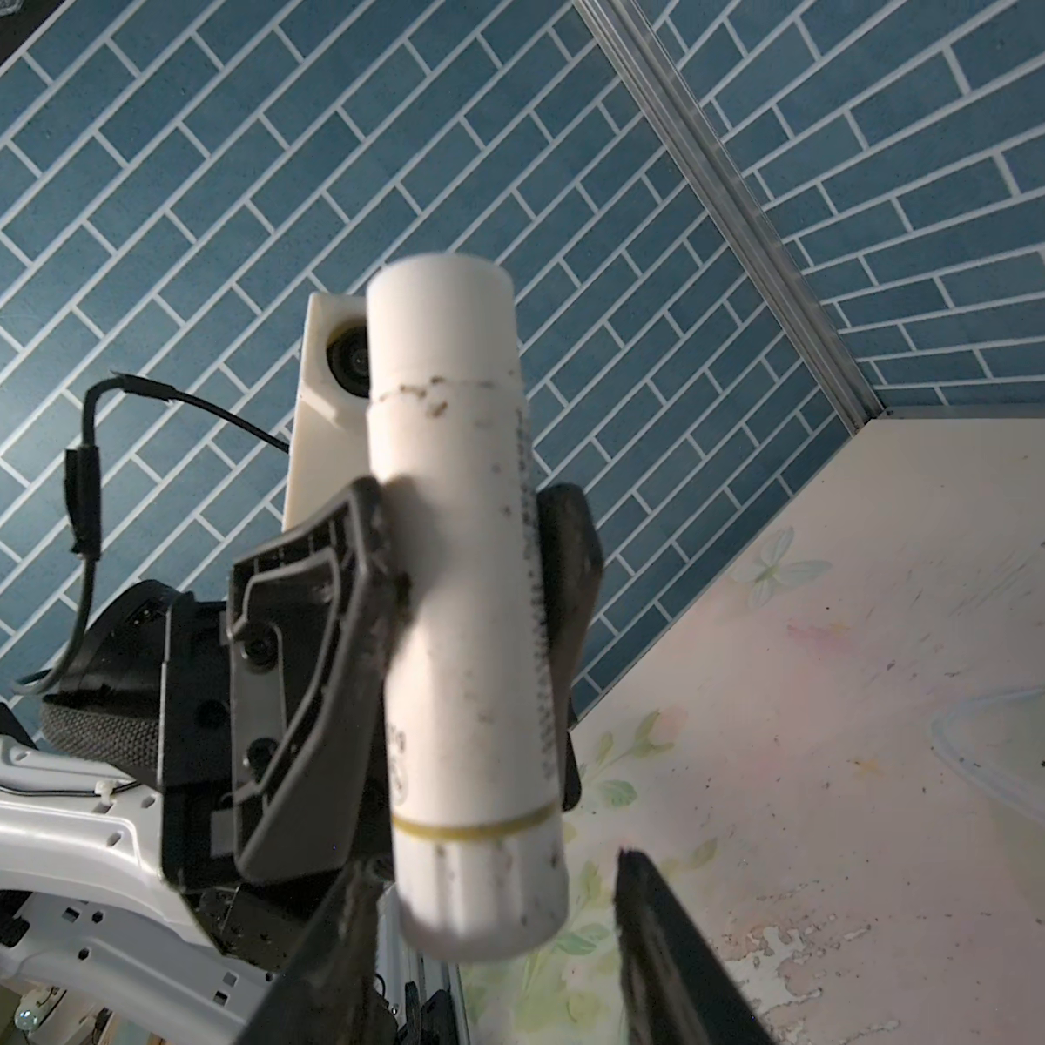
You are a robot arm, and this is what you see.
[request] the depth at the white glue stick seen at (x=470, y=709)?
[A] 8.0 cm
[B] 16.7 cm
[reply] A
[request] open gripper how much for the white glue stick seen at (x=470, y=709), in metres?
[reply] 0.020 m
